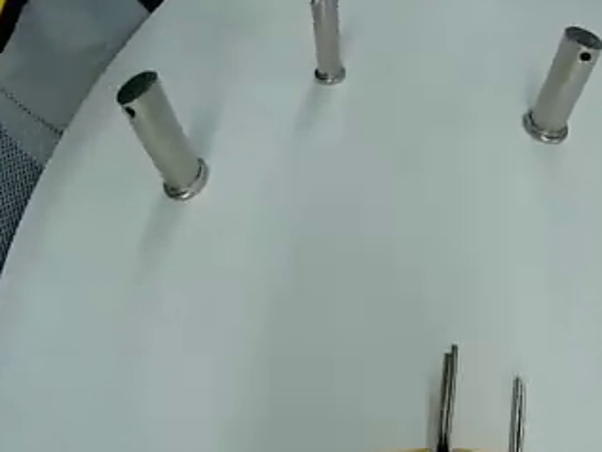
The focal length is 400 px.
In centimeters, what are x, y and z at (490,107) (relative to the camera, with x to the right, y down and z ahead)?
(10.1, -6.9, 19.9)

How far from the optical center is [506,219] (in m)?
0.16

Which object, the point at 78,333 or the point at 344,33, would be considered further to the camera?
the point at 344,33

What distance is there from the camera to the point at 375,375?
138 mm

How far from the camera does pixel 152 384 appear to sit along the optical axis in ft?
0.50

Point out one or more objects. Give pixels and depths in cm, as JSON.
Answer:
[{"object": "cotter pin", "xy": [447, 397], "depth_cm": 12.6}]

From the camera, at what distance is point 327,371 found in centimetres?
14.2

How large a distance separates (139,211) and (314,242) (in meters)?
0.10

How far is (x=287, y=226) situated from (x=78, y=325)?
11.5 cm

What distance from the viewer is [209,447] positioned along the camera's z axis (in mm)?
135

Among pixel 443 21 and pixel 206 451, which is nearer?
pixel 206 451

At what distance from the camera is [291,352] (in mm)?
148

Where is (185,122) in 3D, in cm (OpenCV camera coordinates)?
(-7.1, -6.1, 22.9)

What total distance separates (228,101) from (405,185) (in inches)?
4.72

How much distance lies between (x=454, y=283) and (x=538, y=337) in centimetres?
4.1

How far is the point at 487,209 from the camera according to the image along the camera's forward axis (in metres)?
0.17

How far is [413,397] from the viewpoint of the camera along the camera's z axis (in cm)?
13.1

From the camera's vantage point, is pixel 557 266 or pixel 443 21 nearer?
pixel 557 266
